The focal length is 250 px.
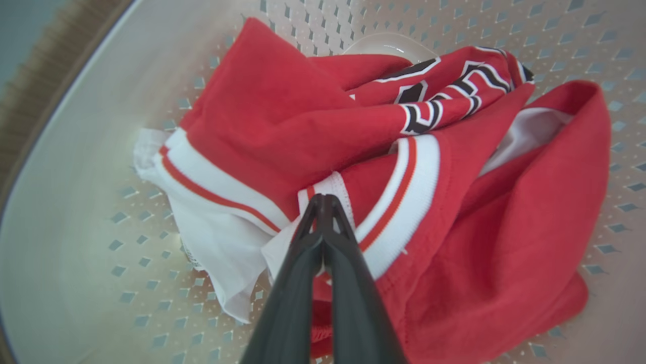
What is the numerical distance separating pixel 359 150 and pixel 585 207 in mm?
108

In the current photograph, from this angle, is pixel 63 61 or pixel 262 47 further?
pixel 262 47

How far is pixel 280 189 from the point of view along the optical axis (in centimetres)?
10.7

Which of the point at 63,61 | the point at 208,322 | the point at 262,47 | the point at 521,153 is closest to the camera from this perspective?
the point at 63,61

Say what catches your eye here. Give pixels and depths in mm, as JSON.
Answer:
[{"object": "basket", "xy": [76, 201], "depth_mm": 90}]

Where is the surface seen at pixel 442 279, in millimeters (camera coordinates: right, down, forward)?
(50, 38, 107)

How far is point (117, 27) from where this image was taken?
7.4 cm

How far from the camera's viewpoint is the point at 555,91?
4.31 inches

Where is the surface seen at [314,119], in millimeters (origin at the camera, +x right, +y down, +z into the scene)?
(-5, -28, 94)

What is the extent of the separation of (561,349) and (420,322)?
7.4cm

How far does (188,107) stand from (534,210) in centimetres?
16.4

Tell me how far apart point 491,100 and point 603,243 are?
0.10 m

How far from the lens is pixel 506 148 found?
121mm

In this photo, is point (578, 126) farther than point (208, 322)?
No

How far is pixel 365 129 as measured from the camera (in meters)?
0.10

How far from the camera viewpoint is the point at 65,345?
8.2 cm

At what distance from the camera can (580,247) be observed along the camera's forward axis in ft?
0.35

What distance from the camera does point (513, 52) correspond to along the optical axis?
0.16 metres
